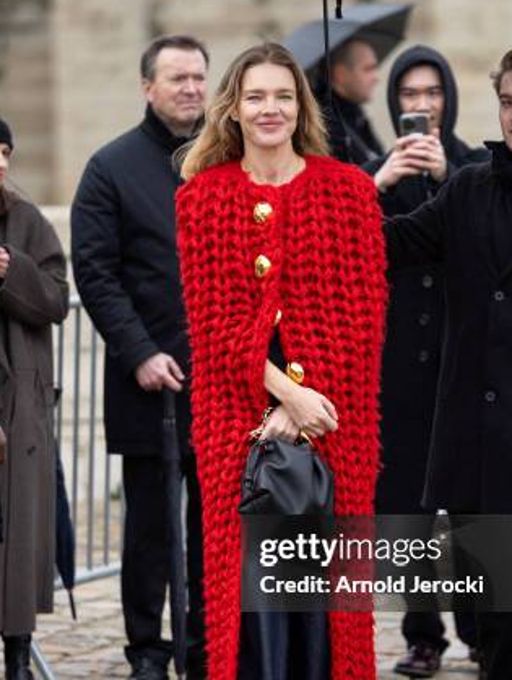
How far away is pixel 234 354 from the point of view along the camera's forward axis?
32.0 feet

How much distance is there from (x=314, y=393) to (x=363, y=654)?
714 mm

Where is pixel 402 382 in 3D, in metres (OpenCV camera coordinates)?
(0.50, 0.15, 12.95)

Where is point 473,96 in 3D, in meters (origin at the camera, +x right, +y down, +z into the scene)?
(1.81, -2.02, 31.18)

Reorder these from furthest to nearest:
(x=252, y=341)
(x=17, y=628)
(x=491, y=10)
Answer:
1. (x=491, y=10)
2. (x=17, y=628)
3. (x=252, y=341)

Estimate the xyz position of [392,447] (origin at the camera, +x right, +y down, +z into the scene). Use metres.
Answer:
(0.47, 0.37, 13.03)

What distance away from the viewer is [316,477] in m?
9.69

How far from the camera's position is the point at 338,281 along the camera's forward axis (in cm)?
980

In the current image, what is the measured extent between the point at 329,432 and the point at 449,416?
0.51 meters

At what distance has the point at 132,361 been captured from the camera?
12.8 meters

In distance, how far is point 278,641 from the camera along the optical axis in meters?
9.73

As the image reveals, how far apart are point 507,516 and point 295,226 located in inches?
38.0

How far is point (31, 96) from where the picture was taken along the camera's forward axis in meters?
35.6

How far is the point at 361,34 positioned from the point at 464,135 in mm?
15431

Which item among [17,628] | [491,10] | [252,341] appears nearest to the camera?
[252,341]

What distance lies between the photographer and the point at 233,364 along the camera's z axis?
9.75 metres

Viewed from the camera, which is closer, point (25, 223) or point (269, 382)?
point (269, 382)

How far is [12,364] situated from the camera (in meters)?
12.7

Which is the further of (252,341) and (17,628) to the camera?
(17,628)

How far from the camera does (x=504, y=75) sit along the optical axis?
10009mm

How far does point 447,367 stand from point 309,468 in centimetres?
74

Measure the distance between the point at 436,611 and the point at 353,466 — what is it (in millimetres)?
3401

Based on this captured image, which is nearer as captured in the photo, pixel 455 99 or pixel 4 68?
pixel 455 99
